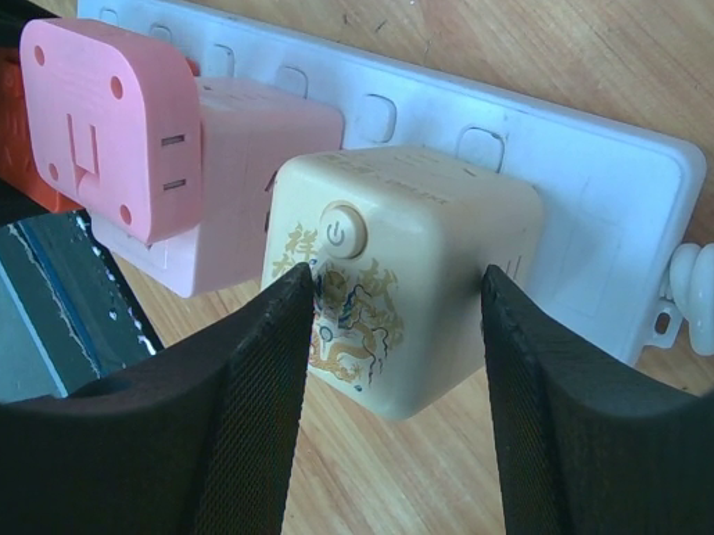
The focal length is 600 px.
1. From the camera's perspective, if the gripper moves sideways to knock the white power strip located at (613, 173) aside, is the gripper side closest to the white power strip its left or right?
right
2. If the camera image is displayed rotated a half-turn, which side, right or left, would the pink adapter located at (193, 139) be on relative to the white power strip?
right
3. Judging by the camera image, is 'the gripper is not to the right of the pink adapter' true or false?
false
